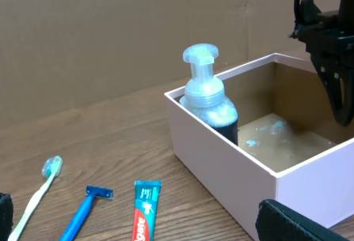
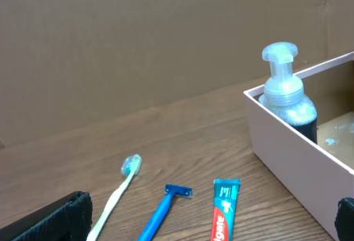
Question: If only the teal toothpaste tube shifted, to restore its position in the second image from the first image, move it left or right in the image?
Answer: Right.

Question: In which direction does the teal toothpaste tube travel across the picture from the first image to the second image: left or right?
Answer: Right.

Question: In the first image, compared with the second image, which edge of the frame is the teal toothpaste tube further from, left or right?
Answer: Right.

